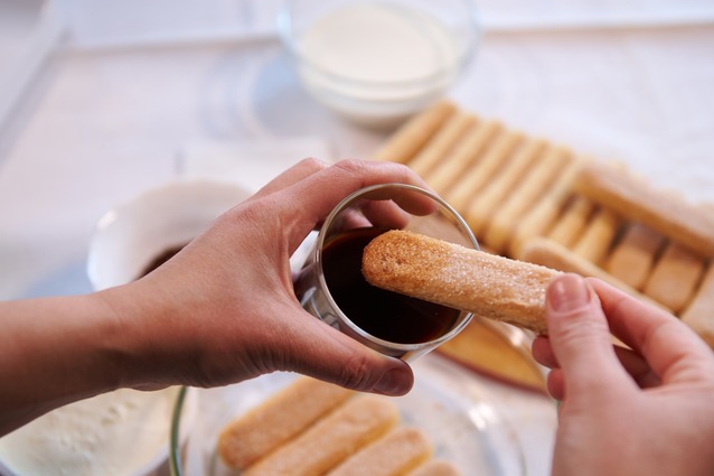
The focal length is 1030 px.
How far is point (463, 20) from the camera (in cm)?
75.5
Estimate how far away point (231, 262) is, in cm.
43.6
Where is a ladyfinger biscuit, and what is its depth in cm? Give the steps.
Location: (459, 278)
Edge pixels: (363, 251), (542, 300)
Apparent span = sqrt((542 - 363)^2 + (300 - 251)^2) = 186 px
Actual span: about 8.1 cm
Depth = focal length * actual span / apparent span = 1030 * 8.1 / 186 = 44.9 cm
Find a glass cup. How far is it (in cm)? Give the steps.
Location: (364, 300)
Edge pixels: (377, 350), (384, 184)
Apparent span = sqrt((384 - 377)^2 + (350 - 184)^2) = 166 px
Actual span: about 7.4 cm
Depth = focal length * actual span / apparent span = 1030 * 7.4 / 166 = 45.9 cm
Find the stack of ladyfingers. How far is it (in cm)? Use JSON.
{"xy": [583, 215], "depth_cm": 64.5}
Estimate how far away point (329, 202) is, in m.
0.46
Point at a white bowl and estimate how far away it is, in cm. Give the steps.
Location: (154, 227)
Edge pixels: (86, 268), (235, 185)
Apparent span = sqrt((235 - 86)^2 + (268 - 185)^2) = 171 px
Actual span: about 10.1 cm
Depth = focal length * actual span / apparent span = 1030 * 10.1 / 171 = 60.8 cm
